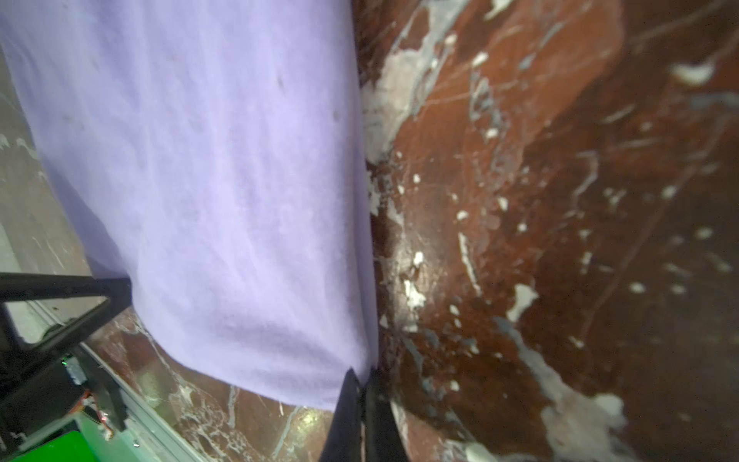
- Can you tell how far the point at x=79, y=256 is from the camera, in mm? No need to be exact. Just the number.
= 250
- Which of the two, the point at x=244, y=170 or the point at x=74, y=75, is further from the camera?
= point at x=74, y=75
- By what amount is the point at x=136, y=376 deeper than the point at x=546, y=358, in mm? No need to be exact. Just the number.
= 192
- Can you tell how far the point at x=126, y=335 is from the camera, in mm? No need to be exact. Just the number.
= 240
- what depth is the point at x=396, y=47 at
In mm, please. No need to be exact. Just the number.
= 65
